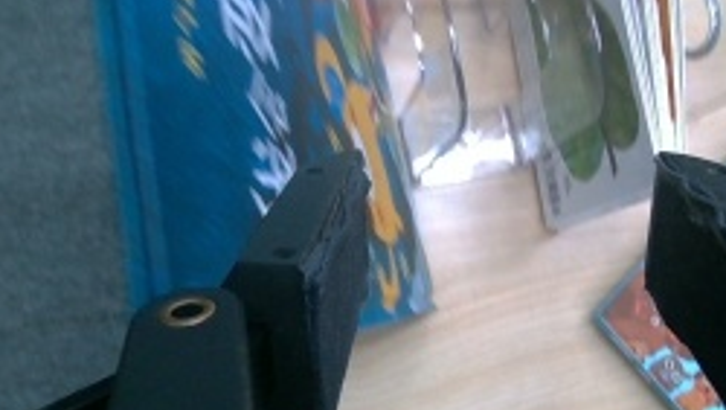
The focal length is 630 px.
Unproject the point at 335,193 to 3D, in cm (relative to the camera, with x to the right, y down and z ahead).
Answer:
(-0.4, -0.2, 9.3)

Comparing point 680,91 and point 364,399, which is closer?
point 680,91

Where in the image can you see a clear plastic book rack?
[442,62]

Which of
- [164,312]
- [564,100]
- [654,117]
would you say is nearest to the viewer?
[164,312]

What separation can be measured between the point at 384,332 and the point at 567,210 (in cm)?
13.9

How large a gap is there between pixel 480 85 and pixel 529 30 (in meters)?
0.06

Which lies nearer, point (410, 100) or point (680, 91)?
point (680, 91)

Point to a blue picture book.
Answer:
[225,30]

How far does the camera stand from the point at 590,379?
0.41 m

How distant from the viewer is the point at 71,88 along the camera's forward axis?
1040 millimetres

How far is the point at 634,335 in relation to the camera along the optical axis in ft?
1.31

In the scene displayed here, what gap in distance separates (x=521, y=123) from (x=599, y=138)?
0.10m

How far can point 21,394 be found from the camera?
950 millimetres

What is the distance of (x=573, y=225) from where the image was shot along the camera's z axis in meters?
0.43

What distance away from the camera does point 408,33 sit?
0.43 metres

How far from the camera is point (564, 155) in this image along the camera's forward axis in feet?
1.26

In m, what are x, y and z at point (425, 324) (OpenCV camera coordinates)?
(0.041, 0.075, 0.401)

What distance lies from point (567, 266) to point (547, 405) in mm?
94

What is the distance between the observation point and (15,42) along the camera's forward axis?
104.2 cm
